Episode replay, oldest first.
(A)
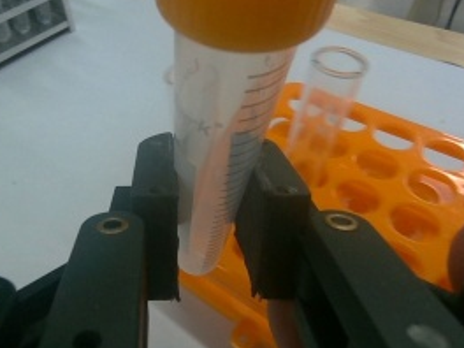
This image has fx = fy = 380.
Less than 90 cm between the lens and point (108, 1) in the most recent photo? yes
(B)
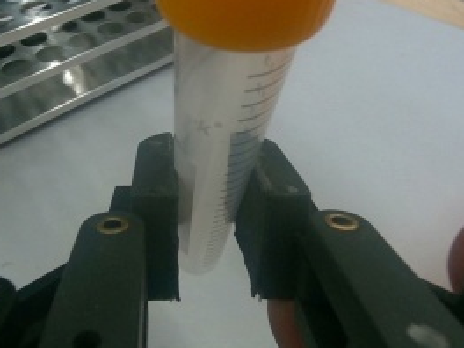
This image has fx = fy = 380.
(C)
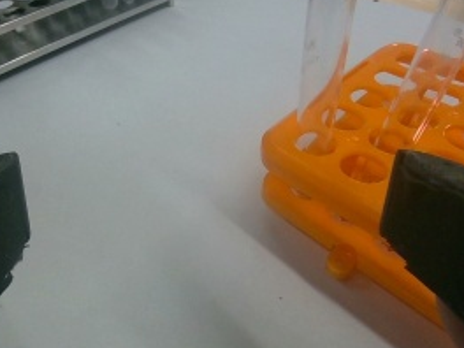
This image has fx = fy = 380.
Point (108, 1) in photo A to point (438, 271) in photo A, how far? 40 cm
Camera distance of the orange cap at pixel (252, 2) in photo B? 4 cm
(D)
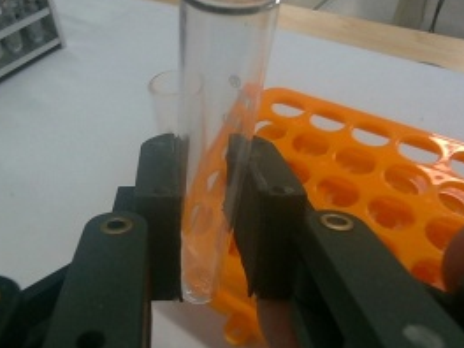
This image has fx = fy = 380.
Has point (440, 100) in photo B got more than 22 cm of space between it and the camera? yes
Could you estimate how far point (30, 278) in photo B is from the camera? 18 cm
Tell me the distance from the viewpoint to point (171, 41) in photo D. 37 cm
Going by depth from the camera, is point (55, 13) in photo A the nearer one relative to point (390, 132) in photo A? no
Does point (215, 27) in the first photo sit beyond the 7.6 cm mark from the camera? no
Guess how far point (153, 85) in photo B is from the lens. 28 cm
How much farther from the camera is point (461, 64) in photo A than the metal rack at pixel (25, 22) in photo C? 9 cm
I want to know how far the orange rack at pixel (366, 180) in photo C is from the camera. 16 cm
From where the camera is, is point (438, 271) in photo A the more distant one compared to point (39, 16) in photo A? no
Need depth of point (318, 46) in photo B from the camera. 33 cm
